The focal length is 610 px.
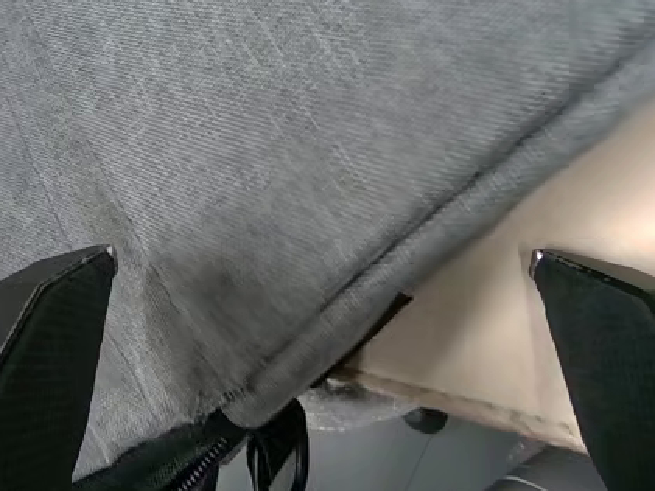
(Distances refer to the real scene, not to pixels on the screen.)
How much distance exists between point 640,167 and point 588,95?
0.082 feet

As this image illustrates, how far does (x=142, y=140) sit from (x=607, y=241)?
0.257 feet

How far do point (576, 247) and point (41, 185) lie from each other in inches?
4.04

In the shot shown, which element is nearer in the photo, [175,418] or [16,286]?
[16,286]

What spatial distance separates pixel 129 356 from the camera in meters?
0.11

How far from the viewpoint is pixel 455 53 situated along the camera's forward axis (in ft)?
0.25

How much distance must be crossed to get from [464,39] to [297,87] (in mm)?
25

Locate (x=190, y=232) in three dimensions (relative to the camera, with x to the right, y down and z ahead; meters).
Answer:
(-0.023, -0.002, 0.101)

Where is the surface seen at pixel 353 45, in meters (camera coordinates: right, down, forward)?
(0.004, -0.028, 0.084)

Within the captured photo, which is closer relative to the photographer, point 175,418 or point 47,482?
point 47,482

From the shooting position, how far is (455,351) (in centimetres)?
10.7

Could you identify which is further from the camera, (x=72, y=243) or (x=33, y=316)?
(x=72, y=243)

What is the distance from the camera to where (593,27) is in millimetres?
69

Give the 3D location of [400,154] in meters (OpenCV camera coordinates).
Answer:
(0.010, -0.012, 0.082)

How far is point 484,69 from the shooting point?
2.95 inches

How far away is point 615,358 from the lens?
0.09m

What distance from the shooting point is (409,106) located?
81 mm

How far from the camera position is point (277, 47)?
0.297 feet

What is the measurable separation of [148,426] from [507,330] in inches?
2.54

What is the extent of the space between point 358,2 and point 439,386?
64 mm

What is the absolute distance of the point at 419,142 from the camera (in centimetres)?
8.0
